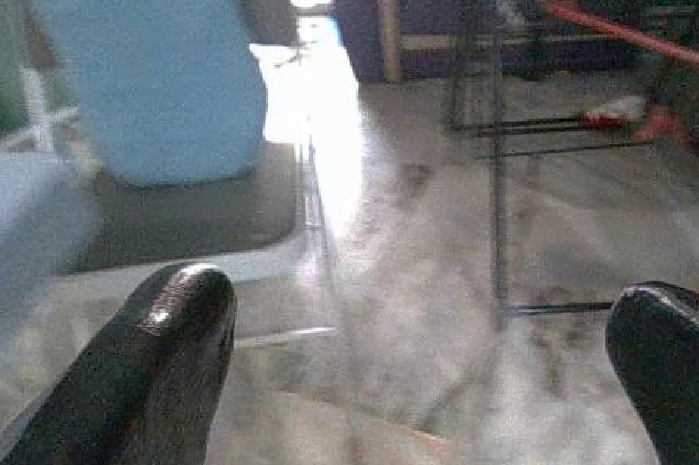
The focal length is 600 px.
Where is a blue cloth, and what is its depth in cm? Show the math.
Pixel: (167, 94)
Edge pixels: (64, 59), (238, 15)
Apparent size = sqrt((238 - 64)^2 + (59 - 15)^2) = 179 px
Actual size ≈ 25.2 cm
Depth = focal length * actual size / apparent size = 600 * 25.2 / 179 = 84.5 cm
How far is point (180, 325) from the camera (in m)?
0.079
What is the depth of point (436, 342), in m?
1.197
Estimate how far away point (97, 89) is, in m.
0.861
